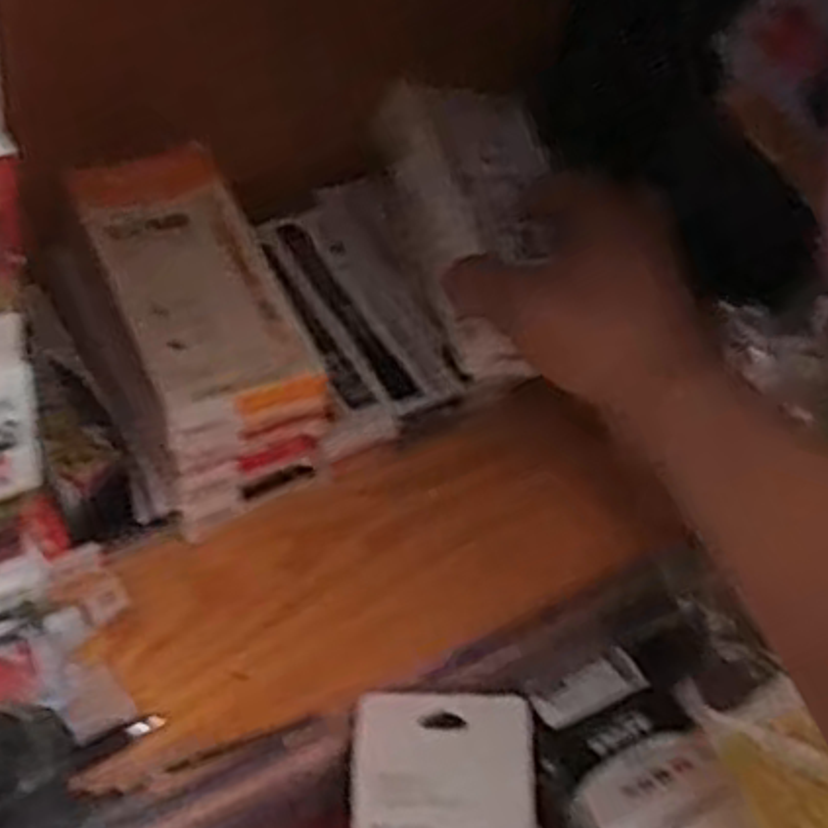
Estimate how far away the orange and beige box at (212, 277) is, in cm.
52.3
